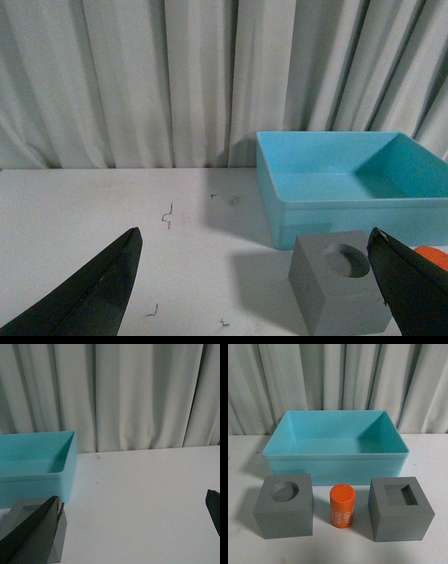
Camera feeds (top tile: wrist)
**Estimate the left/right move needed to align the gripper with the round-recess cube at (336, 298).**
0.102 metres right

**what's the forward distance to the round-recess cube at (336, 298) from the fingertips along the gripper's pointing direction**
0.096 metres

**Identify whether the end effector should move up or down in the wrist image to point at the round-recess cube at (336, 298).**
Down

